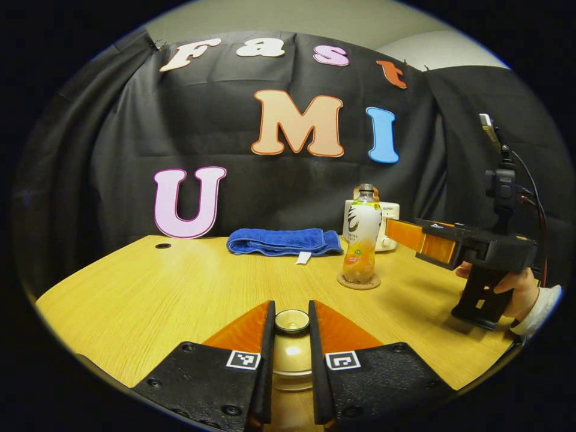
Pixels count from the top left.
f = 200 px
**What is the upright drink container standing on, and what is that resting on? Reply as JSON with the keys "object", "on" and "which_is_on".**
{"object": "bottle", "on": "round coaster", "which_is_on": "table"}

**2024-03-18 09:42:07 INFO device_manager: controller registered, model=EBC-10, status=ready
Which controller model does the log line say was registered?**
EBC-10

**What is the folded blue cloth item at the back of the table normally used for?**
It is normally used for drying or wiping things.

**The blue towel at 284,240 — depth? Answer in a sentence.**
Measured from the camera, the blue towel at 284,240 is 61.5cm away.

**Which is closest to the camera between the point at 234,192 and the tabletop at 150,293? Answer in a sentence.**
Checking the point at 234,192 against the tabletop at 150,293, the one with less depth is the tabletop at 150,293.

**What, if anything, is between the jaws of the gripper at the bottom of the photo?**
A rounded, pale yellowish object with a round, dark-rimmed top is between the jaws.

